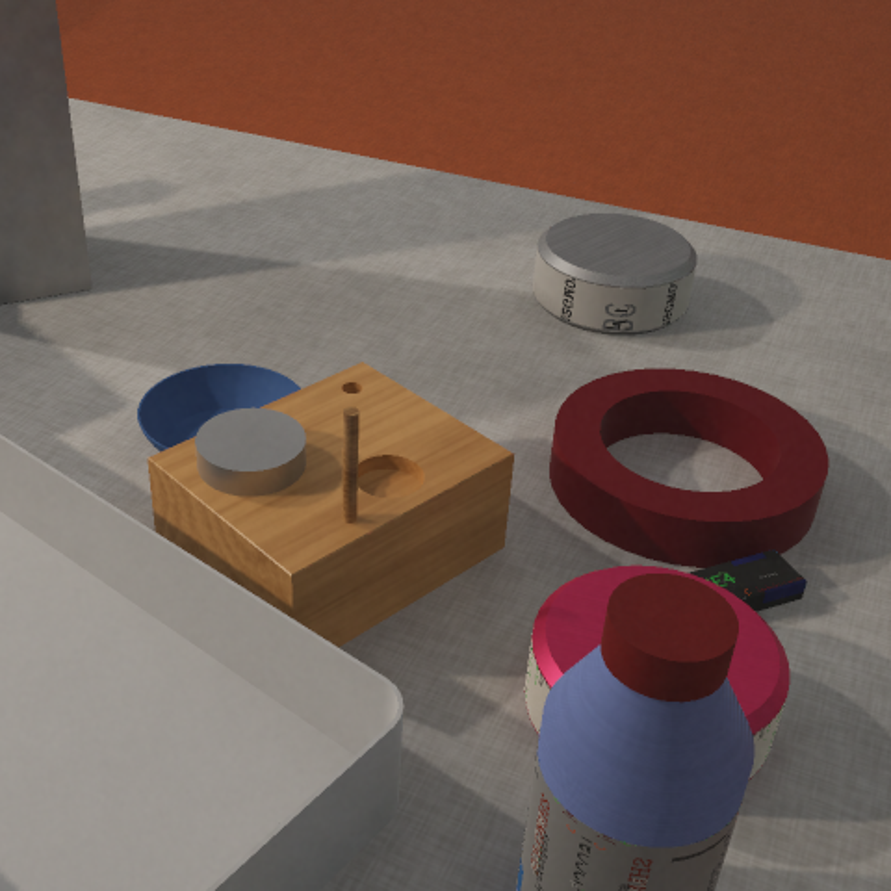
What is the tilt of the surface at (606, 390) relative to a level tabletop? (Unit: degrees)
0
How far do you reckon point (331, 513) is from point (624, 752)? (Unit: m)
0.177
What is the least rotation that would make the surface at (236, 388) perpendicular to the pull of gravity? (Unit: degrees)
54
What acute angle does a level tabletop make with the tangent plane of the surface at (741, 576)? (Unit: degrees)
0
